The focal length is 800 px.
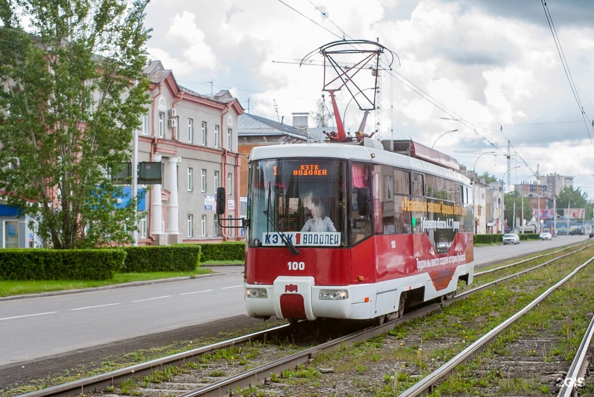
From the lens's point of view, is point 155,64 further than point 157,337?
Yes

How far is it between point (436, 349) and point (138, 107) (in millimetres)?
19982

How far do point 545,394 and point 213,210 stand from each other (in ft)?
157

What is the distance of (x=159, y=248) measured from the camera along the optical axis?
107 feet

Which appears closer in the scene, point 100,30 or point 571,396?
point 571,396

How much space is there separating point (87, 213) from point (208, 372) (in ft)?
65.6

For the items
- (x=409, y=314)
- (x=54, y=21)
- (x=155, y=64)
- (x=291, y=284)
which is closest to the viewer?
(x=291, y=284)

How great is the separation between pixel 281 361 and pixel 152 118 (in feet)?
130

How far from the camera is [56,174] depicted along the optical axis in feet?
91.1

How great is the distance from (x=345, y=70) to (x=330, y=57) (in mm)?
1166

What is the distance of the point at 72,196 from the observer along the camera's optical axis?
28094mm

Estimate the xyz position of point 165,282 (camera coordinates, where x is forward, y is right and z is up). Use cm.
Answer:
(2916, -483, -308)

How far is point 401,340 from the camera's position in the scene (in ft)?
39.9

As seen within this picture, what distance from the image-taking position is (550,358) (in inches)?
404

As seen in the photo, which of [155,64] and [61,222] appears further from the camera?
[155,64]

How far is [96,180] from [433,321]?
663 inches

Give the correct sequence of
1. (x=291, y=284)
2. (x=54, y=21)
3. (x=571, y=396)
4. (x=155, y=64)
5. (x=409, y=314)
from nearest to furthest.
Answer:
(x=571, y=396) → (x=291, y=284) → (x=409, y=314) → (x=54, y=21) → (x=155, y=64)

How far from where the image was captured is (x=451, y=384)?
27.5 ft

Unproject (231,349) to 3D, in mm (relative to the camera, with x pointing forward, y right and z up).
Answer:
(10742, -885, -2044)

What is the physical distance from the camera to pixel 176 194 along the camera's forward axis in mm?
49188

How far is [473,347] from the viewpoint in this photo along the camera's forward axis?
35.1ft

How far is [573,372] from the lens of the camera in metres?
9.05

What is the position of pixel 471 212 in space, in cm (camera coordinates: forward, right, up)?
(2084, 457, -38)
